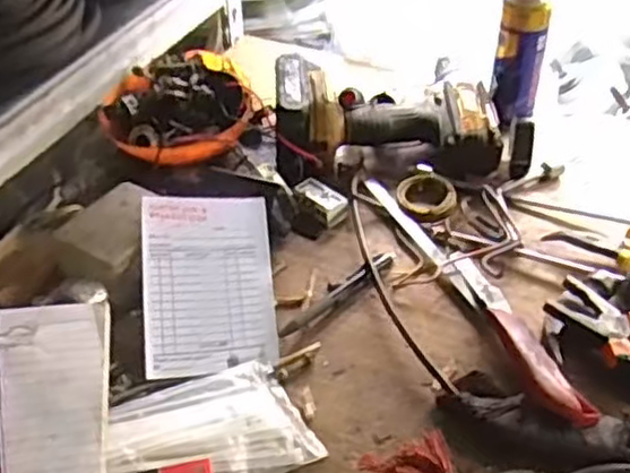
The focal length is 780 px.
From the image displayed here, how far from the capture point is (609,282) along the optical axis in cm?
63.1

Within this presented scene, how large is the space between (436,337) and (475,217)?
0.140 m

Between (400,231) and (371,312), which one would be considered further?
(400,231)

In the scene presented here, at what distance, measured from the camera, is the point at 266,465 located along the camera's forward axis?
52.1 cm

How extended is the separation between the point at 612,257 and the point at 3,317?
0.486 metres

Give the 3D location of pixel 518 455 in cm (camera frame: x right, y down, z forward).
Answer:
(14.1, 15.2, 52.5)

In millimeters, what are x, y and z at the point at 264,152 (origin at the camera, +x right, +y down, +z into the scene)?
(-51, -85, 806)

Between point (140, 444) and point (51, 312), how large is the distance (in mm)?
116

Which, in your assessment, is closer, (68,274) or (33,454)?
(33,454)

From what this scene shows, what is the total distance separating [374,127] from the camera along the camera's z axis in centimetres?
76.5

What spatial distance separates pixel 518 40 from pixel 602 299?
29.2 centimetres

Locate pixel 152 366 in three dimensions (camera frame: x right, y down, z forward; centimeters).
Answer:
(-12.1, 9.7, 58.8)

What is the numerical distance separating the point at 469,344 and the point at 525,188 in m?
0.217

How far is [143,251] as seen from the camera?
0.619 m

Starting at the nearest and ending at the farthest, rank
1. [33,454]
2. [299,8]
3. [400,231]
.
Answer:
1. [33,454]
2. [400,231]
3. [299,8]

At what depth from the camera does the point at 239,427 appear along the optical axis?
531mm

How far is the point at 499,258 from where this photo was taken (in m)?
0.676

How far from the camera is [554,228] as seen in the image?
0.699 meters

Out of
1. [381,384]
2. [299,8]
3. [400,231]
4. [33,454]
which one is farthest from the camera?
[299,8]

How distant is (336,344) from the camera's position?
0.610m

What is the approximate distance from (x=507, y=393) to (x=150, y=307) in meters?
0.279

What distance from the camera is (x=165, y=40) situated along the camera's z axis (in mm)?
856

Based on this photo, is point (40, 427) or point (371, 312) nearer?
point (40, 427)
